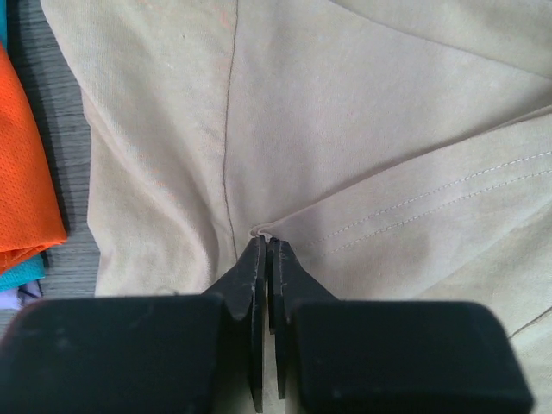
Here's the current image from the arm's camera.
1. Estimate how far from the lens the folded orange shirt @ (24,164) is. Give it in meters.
0.146 meters.
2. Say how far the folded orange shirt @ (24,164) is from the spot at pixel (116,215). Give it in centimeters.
4.3 centimeters.
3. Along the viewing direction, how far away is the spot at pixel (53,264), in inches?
6.9 inches.
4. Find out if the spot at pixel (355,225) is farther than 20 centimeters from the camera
No.
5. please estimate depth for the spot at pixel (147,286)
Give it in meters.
0.160 meters.
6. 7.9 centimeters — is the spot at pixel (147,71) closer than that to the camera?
No.
